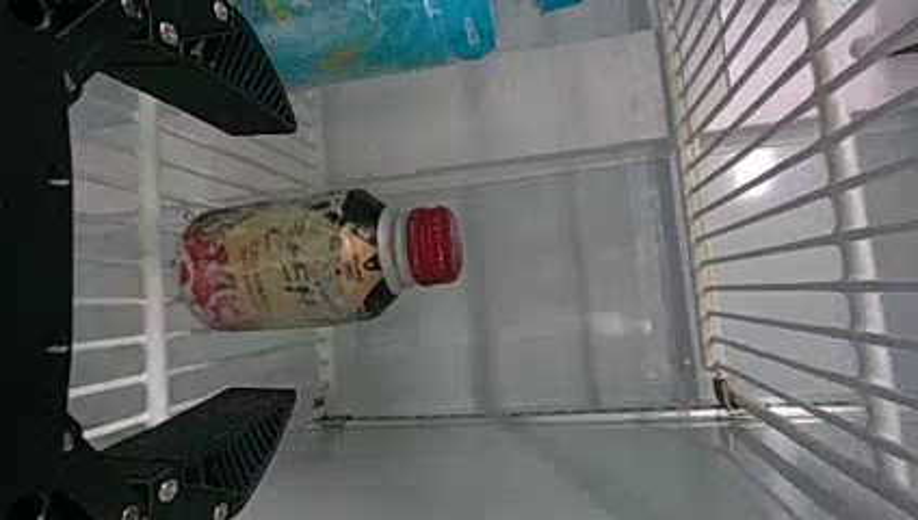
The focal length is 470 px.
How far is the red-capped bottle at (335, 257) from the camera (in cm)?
21.8
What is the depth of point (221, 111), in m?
0.154
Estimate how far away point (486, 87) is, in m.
0.363
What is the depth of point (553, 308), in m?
0.353
